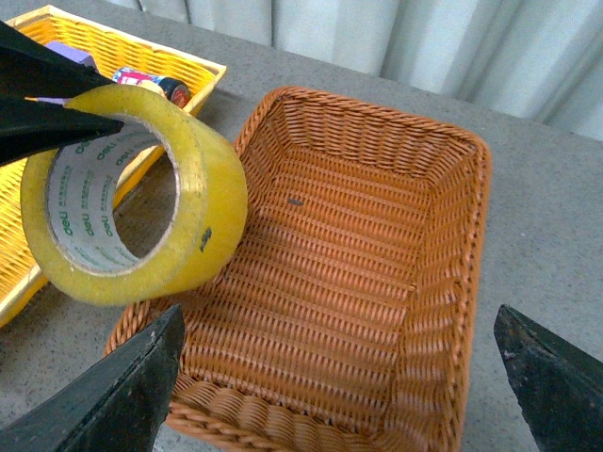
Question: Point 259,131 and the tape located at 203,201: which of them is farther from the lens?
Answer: point 259,131

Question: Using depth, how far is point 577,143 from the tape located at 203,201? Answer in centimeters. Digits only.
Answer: 53.0

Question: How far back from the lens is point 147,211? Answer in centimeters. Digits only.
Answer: 39.0

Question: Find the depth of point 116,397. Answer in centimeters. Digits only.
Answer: 6.8

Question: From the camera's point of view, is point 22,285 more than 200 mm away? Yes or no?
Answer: Yes

